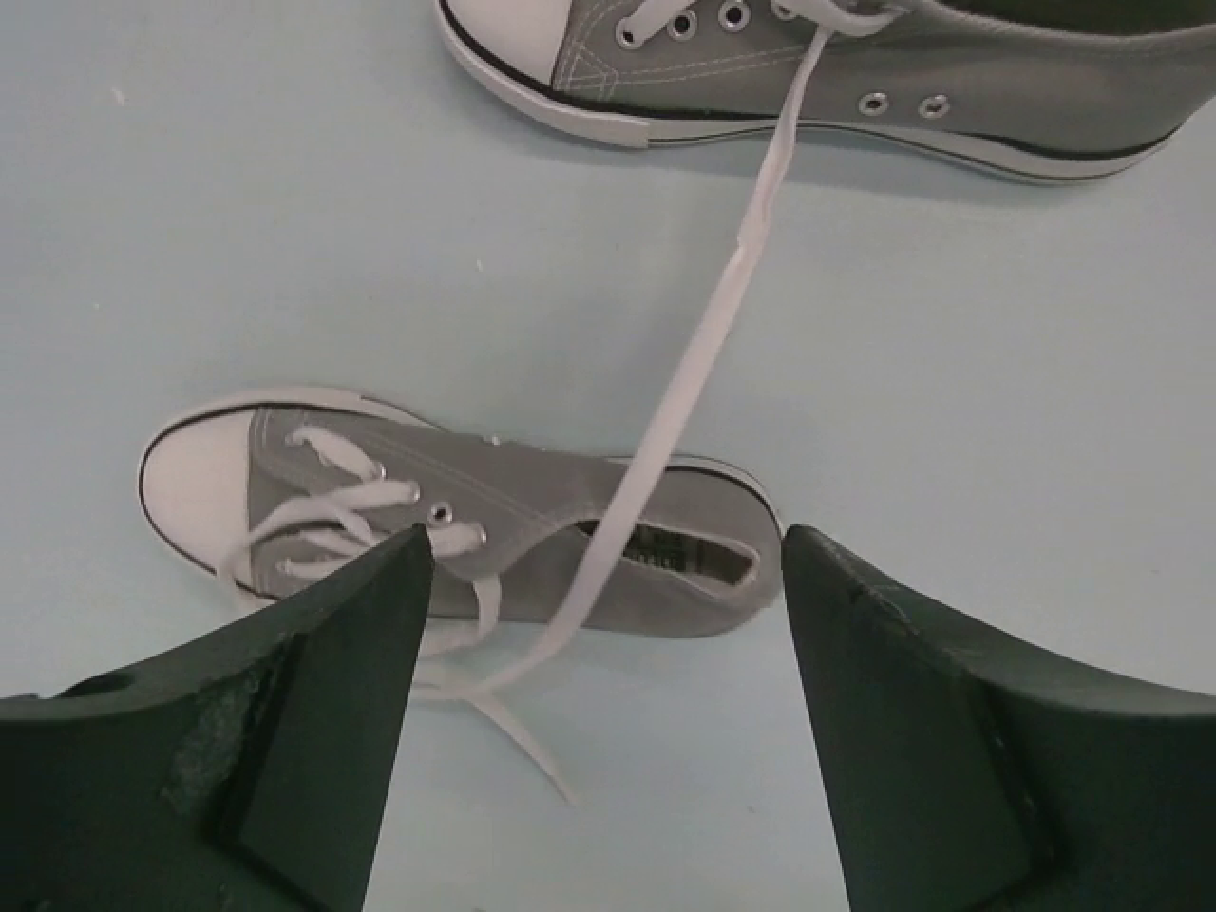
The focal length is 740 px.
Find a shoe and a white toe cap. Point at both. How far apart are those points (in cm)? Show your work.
Shoe: at (1036, 90), depth ~ 20.6 cm
White toe cap: at (196, 470), depth ~ 27.2 cm
Difference across the image ~ 29.3 cm
Depth difference = 27.2 - 20.6 = 6.6 cm
Total distance = sqrt(difference across the image**2 + depth difference**2) = sqrt(29.3**2 + 6.6**2) = 30.0 cm
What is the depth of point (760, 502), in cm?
25.3
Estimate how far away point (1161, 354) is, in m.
0.256
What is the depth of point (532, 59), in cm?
24.4
